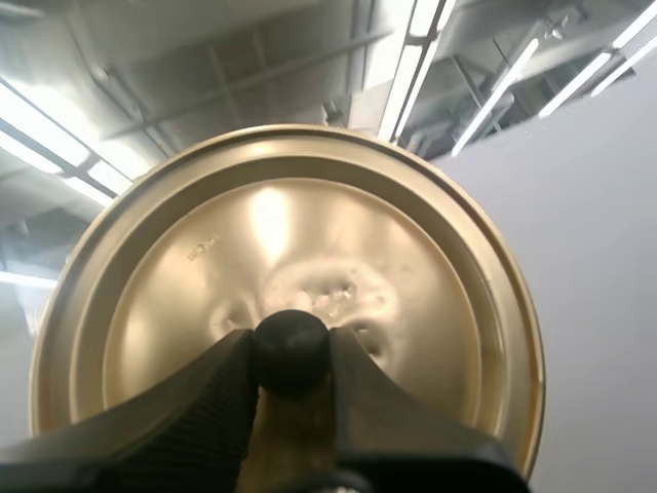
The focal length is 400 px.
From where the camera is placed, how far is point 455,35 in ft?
6.781

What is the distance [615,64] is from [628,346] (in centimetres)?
361.3

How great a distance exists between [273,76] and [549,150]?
185.8cm

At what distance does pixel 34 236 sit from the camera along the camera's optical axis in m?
2.695

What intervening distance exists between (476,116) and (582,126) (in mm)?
3155

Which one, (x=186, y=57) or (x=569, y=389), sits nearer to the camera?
(x=569, y=389)

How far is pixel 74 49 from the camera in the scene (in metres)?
1.599

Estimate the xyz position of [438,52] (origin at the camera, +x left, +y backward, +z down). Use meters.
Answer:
(-0.561, -2.161, -1.049)

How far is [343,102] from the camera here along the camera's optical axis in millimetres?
2431

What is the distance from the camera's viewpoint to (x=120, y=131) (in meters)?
2.082

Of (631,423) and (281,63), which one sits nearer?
(631,423)

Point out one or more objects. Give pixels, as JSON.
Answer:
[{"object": "gold lid", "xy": [411, 258]}]

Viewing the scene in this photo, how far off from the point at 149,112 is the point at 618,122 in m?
2.098

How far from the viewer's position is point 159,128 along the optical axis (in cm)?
216.4

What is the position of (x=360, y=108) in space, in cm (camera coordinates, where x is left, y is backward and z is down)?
(-16.0, -254.9, -87.6)

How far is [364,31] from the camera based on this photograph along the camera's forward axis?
1905 mm

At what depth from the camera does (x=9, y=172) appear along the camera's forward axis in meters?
2.082

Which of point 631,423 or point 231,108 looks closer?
point 631,423
